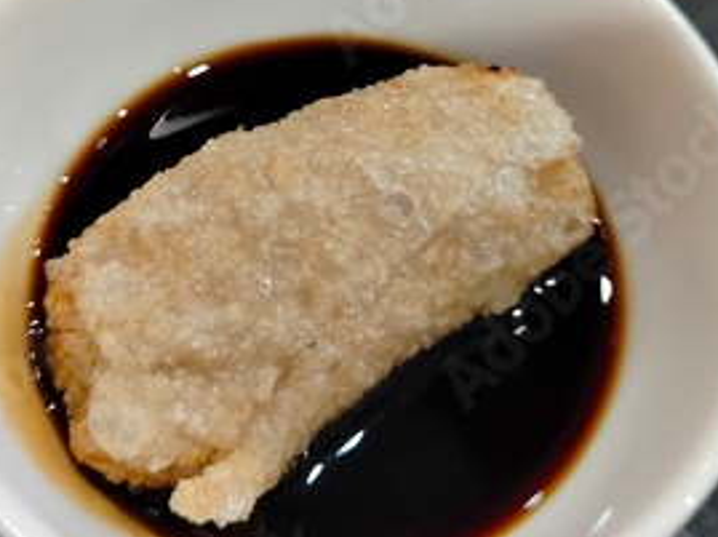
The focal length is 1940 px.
> Is the dark brown sauce's width under 150 mm? Answer yes or no.
Yes.
> depth of the golden fried crust near 302,276
No need to be exact.
224 mm.
> I'd like the distance from the camera to the dark brown sauce. No need to be exact.
233 mm.
> Would you mind estimating how wide the golden fried crust near 302,276 is? No need to be exact.
33 mm.
> What is the maximum extent of the golden fried crust near 302,276? No need to be exact.
67 mm.
